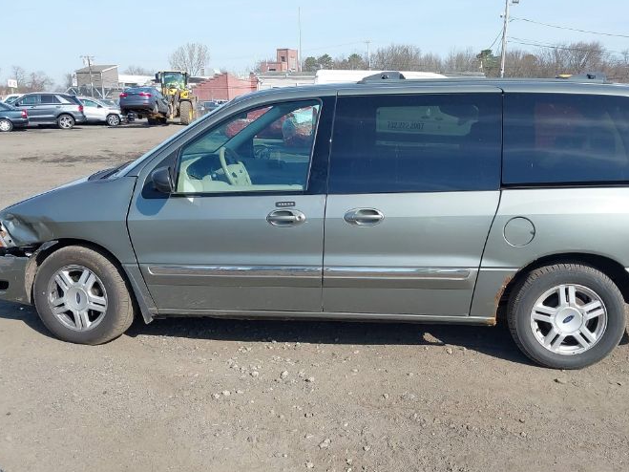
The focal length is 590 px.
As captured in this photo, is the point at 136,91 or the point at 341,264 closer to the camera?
the point at 341,264

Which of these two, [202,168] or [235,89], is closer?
[202,168]

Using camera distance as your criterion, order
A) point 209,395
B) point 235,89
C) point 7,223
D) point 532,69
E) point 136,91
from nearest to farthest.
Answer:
point 209,395, point 7,223, point 136,91, point 532,69, point 235,89

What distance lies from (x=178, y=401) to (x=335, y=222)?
1511 millimetres

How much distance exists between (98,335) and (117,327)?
16cm

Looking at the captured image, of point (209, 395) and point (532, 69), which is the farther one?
point (532, 69)

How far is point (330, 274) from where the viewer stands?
13.1ft

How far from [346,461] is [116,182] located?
259 centimetres

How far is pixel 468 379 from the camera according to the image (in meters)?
3.82

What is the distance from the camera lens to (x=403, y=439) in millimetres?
3189

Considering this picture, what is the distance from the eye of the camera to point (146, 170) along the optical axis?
14.0 feet

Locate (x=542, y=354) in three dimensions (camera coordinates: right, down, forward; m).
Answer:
(1.56, 0.81, 3.91)

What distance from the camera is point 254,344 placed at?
14.6 ft

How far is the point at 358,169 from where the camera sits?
12.9 ft

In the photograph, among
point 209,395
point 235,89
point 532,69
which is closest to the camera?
point 209,395

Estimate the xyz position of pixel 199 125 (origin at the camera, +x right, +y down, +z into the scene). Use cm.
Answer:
(-81, -78, 422)

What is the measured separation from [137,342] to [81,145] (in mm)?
18402

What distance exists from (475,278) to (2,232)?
354 centimetres

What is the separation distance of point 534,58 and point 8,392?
5389 cm

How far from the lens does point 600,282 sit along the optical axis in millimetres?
3771

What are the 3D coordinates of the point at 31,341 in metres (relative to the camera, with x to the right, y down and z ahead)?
(-2.15, 0.81, 4.58)

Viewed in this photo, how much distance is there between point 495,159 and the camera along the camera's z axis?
150 inches

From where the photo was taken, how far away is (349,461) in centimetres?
302
